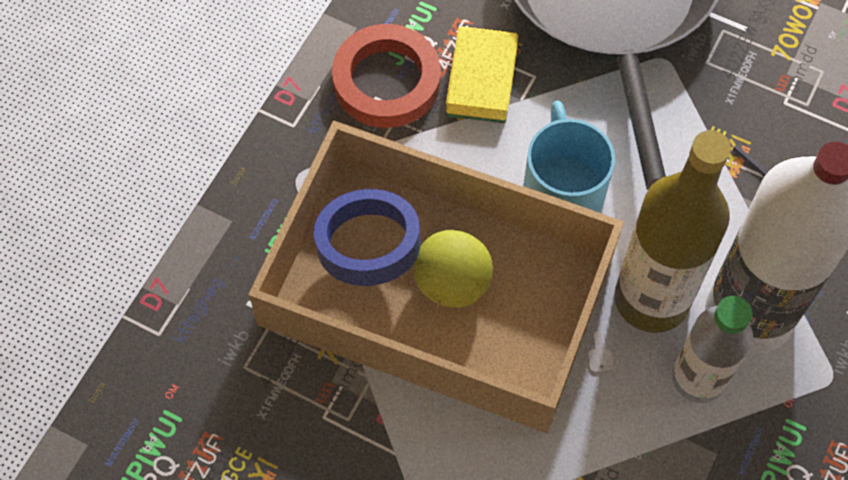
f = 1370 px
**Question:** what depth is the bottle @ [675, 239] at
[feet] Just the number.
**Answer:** 3.8

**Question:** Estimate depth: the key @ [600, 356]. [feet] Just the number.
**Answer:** 4.3

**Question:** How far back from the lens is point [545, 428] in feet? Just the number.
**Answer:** 4.2

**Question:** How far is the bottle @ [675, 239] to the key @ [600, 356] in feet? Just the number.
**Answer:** 0.7

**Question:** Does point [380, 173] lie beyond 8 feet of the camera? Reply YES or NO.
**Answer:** NO

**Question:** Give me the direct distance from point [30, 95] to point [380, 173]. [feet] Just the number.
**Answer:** 3.3

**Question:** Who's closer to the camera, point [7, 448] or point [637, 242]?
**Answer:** point [637, 242]

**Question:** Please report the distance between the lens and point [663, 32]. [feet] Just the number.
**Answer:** 4.8

